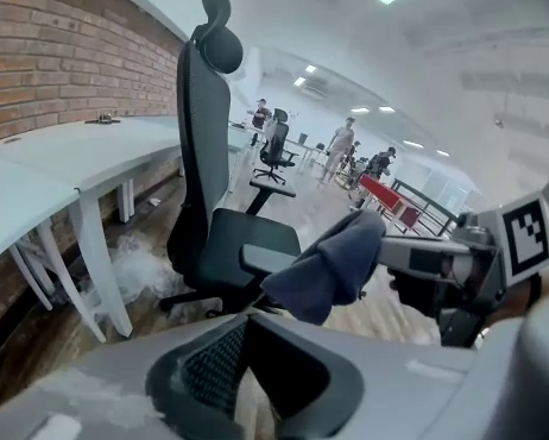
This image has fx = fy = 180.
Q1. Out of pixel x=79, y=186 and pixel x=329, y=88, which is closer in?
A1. Pixel x=79, y=186

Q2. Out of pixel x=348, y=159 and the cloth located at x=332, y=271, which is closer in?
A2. The cloth located at x=332, y=271

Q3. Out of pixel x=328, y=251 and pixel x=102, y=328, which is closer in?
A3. Pixel x=328, y=251

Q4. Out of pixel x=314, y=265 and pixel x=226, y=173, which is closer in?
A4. Pixel x=314, y=265

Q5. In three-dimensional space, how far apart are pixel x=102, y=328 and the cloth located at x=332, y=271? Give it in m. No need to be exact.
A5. 0.96 m

